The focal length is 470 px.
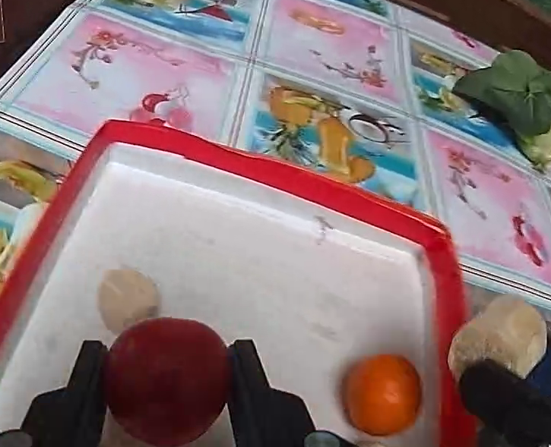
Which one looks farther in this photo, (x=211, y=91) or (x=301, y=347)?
(x=211, y=91)

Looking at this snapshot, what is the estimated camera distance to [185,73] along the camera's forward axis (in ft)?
1.023

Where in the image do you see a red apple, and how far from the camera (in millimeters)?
(166, 379), 97 millimeters

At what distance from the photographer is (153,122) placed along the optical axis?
273 mm

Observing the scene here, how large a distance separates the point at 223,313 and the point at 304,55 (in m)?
0.259

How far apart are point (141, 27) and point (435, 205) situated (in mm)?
252

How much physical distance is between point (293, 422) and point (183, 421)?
0.027 meters

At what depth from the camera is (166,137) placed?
22.6 centimetres

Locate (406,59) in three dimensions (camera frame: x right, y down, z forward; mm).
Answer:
(137, -160, 435)

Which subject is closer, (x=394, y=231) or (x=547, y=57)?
(x=394, y=231)

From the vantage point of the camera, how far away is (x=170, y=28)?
0.343 m

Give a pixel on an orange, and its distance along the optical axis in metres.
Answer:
(383, 393), 0.172 metres

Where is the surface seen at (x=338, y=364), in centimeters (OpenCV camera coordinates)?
(3.1, 6.4, 20.8)

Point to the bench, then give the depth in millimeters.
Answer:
(332,74), 375 millimeters

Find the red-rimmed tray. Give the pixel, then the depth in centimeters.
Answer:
[446,272], 24.0 centimeters

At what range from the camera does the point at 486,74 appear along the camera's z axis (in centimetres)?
39.1

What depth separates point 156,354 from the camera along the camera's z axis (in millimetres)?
99

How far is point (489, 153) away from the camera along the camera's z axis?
383 mm

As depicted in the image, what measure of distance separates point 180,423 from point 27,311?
0.106 m

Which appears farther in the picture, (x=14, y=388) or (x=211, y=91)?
(x=211, y=91)

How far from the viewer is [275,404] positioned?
3.77 inches
